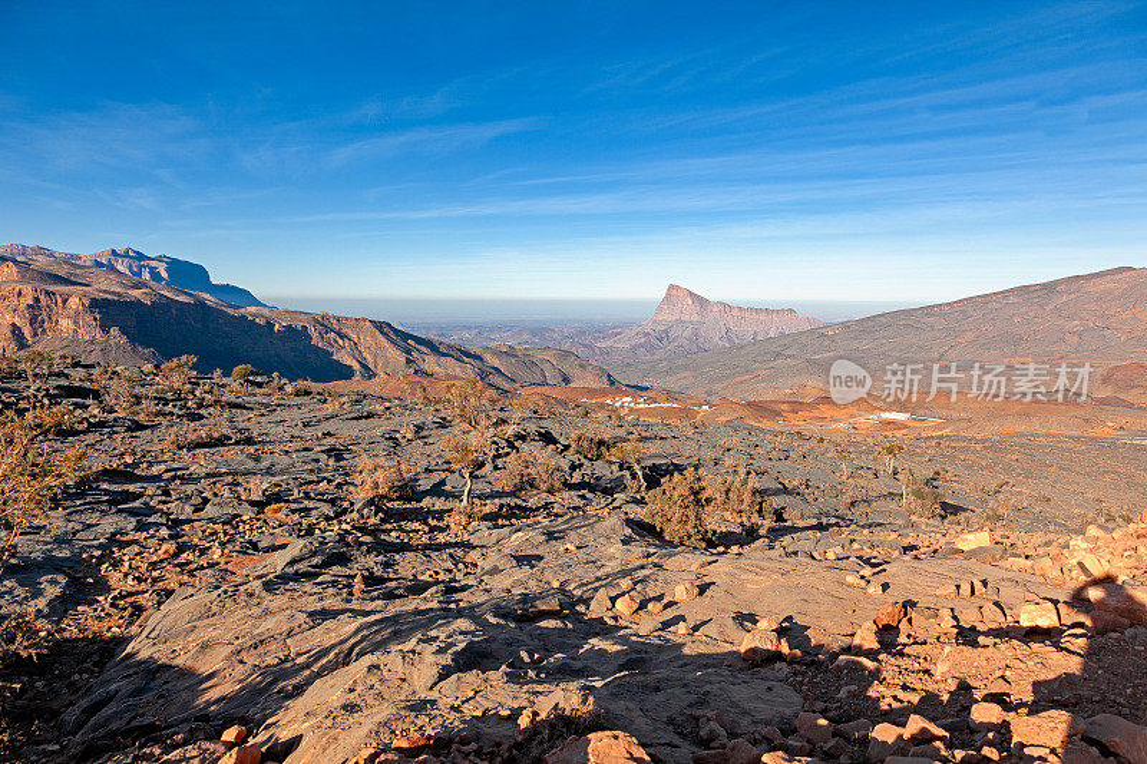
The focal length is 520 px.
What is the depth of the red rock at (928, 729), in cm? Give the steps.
Opposite edges: (905, 724), (947, 742)
Real size ≈ 30.0 cm
Apparent size = sqrt((947 - 905)^2 + (742 - 724)^2) = 46 px
Depth = focal length * real size / apparent size = 520 * 30.0 / 46 = 339.1 cm
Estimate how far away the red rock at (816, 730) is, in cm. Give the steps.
Opposite edges: (795, 727), (833, 727)
Real size ≈ 28.6 cm
Apparent size = 833 - 795 = 38 px
Depth = focal length * real size / apparent size = 520 * 28.6 / 38 = 391.4 cm
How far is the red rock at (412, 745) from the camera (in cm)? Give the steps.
Opposite edges: (390, 747), (433, 741)
Real size ≈ 30.8 cm
Apparent size = sqrt((433 - 390)^2 + (747 - 741)^2) = 43 px
Depth = focal length * real size / apparent size = 520 * 30.8 / 43 = 372.5 cm
